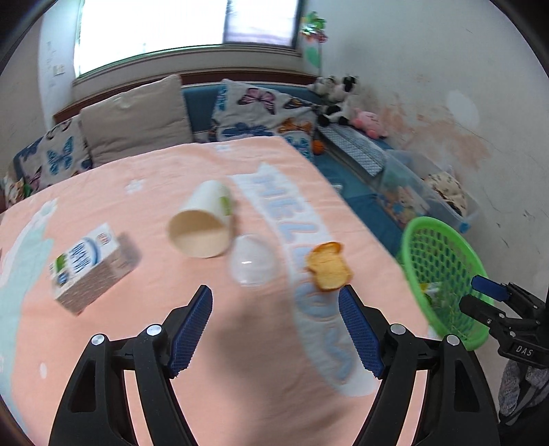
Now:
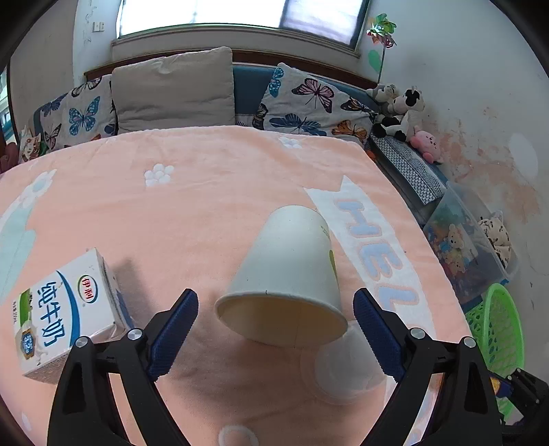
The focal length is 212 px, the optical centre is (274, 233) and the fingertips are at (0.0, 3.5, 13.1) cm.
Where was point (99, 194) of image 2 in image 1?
[97, 204]
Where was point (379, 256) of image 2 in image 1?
[283, 206]
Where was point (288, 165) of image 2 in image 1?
[219, 163]
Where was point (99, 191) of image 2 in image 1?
[96, 203]
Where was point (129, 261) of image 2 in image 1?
[124, 233]
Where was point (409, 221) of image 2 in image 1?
[316, 181]
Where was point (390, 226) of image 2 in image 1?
[297, 187]
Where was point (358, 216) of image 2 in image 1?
[269, 185]
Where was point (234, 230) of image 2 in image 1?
[182, 206]
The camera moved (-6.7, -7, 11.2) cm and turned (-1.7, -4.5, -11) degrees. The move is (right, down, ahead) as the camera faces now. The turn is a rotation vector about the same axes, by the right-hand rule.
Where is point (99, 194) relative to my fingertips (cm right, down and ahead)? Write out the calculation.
Match in image 1: (97, 204)
Lens distortion: too large to triangulate
Depth: about 18.8 cm
Right of the camera: about -21.1 cm
Down from the camera: about -4.7 cm
From the fingertips = (right, down, depth) - fingertips = (-21.1, -4.7, 18.8) - (0.0, 3.5, 13.1) = (-21.1, -8.2, 5.7) cm
Between the fingers? no
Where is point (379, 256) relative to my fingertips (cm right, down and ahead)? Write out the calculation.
Match in image 1: (283, 206)
Lens distortion: too large to triangulate
Depth: about 20.7 cm
Right of the camera: about 11.3 cm
Down from the camera: about 2.5 cm
From the fingertips = (right, down, depth) - fingertips = (11.3, 2.5, 20.7) - (0.0, 3.5, 13.1) = (11.3, -1.0, 7.6) cm
Between the fingers? no
